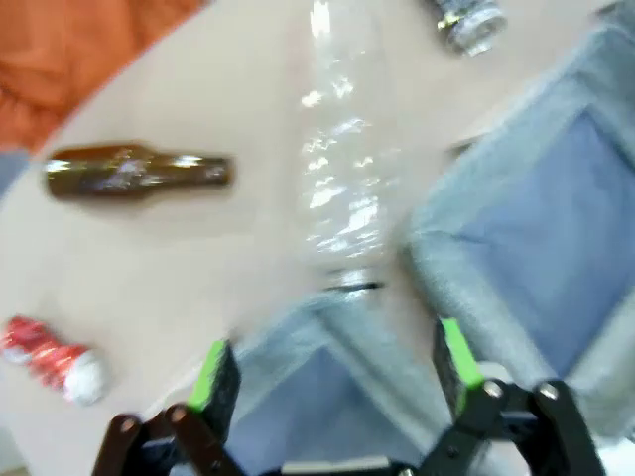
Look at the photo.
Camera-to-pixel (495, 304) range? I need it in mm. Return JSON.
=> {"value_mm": 253}
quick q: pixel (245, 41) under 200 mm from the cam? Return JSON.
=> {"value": false}
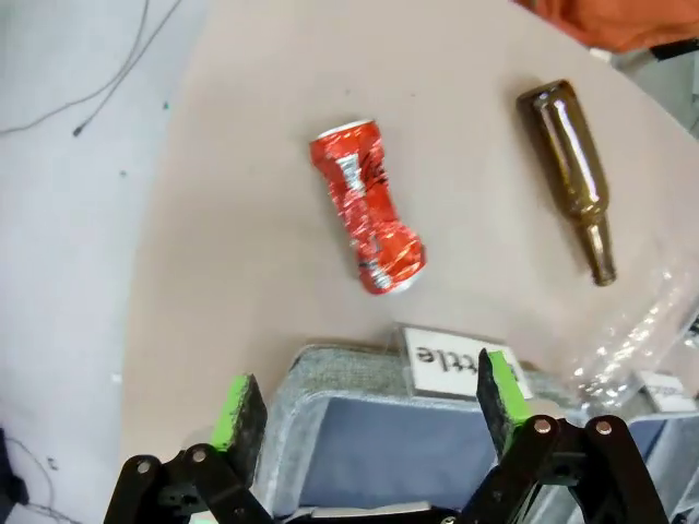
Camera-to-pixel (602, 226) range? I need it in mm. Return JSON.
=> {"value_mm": 306}
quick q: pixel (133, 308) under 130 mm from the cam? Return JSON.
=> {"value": false}
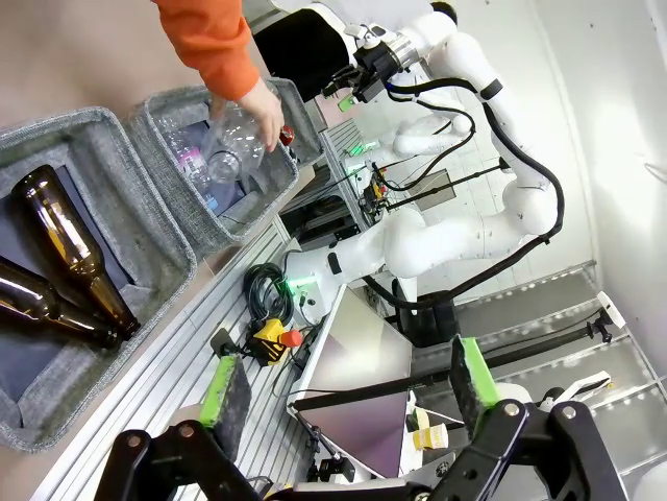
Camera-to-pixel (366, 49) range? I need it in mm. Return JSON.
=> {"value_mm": 733}
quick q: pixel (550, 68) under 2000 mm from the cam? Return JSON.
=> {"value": false}
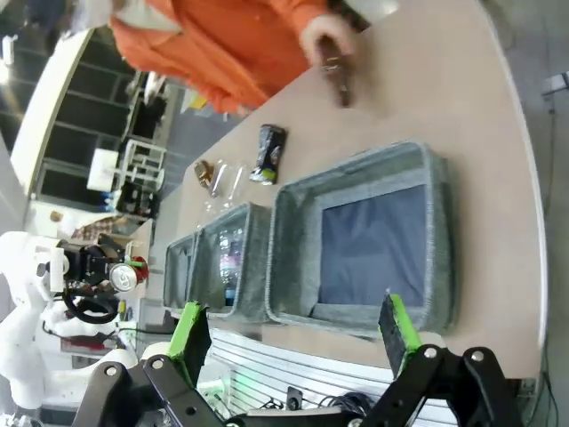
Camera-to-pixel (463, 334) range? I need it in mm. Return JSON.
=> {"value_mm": 324}
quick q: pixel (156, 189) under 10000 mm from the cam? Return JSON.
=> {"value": true}
